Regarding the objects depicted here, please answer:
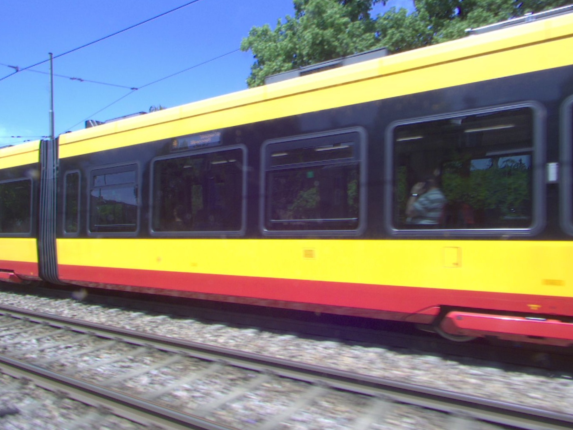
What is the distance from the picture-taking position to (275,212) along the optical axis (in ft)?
18.3

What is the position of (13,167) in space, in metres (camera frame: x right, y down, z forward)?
(-6.46, -1.08, 9.64)

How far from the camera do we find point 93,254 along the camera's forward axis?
7730 mm

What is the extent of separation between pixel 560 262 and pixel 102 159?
7326 millimetres

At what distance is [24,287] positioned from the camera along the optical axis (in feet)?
33.6

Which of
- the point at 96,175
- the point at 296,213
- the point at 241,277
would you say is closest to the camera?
the point at 296,213

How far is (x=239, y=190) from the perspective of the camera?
342 inches

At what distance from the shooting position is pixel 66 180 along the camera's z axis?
27.6 feet

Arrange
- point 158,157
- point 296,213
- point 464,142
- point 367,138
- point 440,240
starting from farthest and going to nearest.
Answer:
point 158,157, point 464,142, point 296,213, point 367,138, point 440,240

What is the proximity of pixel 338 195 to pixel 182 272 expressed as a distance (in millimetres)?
2883

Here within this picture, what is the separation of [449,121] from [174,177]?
4.17m

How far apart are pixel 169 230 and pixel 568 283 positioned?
17.5ft

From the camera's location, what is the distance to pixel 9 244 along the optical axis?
9551 millimetres

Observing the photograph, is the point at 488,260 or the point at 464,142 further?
the point at 464,142

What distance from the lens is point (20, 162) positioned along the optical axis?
9416 mm

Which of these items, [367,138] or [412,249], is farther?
[367,138]

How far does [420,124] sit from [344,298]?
7.04 ft

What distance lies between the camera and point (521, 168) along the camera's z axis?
4.10 metres

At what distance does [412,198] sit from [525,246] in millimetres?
1253

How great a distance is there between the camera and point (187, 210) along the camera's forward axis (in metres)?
9.80

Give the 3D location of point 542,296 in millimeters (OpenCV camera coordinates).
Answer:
(2481, 764, 3932)

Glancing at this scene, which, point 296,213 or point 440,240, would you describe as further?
point 296,213

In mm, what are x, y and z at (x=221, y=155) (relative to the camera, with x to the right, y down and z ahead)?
(-983, -849, 6145)
